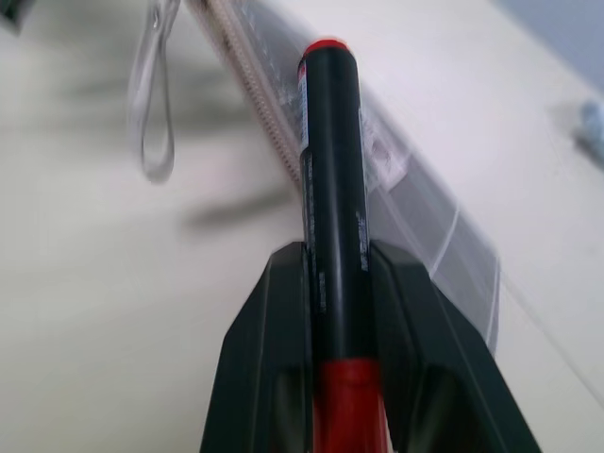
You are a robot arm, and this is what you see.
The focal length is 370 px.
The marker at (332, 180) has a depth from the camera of 9.5 centimeters.
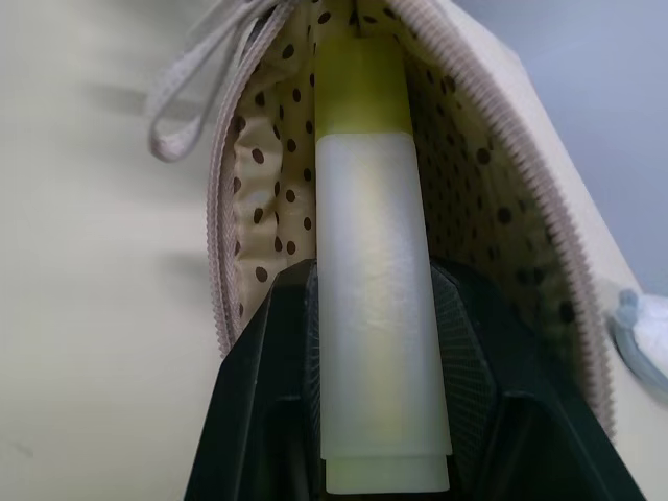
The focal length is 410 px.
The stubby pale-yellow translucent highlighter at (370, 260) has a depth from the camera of 8.2 centimeters.
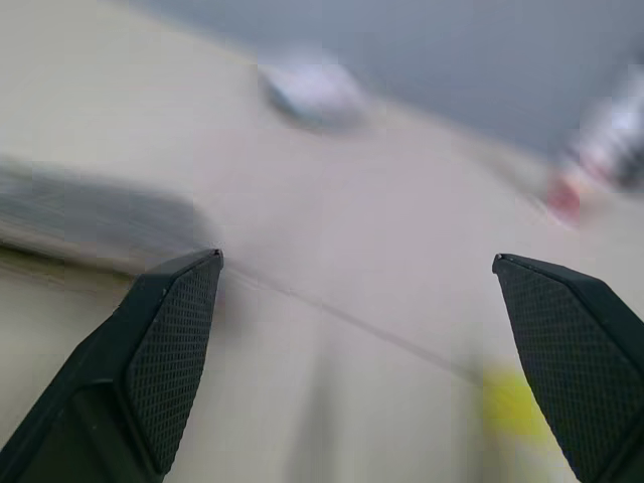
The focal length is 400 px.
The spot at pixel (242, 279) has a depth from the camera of 24.9 centimeters.
